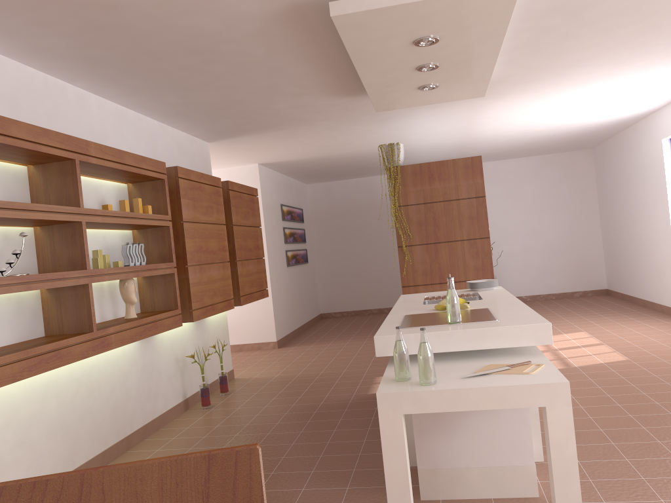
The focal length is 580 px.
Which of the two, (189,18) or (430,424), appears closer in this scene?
(430,424)

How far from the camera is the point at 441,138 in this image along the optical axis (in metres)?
7.33

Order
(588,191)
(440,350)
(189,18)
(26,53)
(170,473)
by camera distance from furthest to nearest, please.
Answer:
(588,191), (26,53), (189,18), (440,350), (170,473)

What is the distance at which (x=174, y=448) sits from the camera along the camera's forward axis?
3972mm

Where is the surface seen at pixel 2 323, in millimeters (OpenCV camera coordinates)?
(-1673, 360, 2918)

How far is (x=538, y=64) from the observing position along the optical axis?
177 inches

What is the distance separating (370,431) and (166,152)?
296 cm

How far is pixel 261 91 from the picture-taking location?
4.43m

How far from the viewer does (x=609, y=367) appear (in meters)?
4.92

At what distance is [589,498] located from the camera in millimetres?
2614

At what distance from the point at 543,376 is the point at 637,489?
0.87m

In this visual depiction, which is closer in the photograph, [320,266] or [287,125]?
[287,125]

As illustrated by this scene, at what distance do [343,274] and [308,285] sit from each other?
927mm

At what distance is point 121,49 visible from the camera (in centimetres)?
331

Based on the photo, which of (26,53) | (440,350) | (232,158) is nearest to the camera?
(440,350)

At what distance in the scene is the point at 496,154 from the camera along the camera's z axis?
9.39m

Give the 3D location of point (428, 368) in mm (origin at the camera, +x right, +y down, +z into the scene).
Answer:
(376, 475, 2357)

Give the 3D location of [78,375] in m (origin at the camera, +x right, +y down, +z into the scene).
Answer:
(-1.58, 0.77, 3.58)

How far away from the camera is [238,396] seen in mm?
5289

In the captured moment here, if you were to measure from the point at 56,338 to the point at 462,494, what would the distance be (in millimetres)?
2188

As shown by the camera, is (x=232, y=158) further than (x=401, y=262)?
Yes

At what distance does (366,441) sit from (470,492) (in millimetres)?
1059

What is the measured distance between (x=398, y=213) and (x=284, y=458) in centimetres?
292
